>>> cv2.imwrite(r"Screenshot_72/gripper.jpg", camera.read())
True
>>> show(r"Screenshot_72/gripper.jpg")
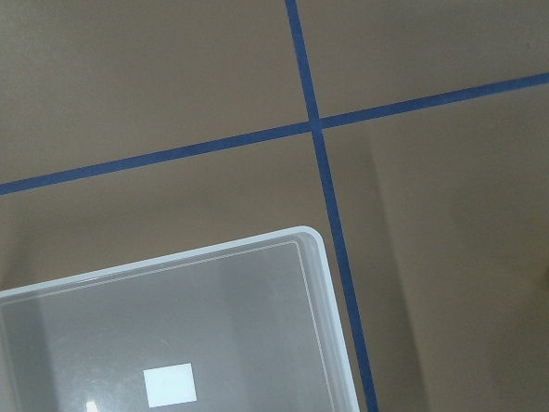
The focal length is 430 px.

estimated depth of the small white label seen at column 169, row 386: 40 cm.
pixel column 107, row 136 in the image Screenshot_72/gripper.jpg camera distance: 40 cm.
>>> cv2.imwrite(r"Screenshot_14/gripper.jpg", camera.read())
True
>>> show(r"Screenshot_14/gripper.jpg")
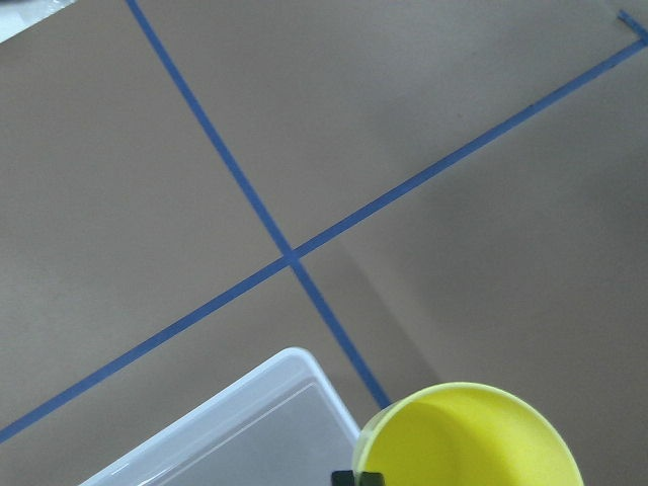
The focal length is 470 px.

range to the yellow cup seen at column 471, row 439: 23 cm.
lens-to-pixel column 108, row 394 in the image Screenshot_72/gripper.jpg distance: 40 cm.
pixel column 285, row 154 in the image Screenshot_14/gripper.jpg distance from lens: 45 cm.
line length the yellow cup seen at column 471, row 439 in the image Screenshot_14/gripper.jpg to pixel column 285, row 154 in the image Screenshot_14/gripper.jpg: 30 cm.
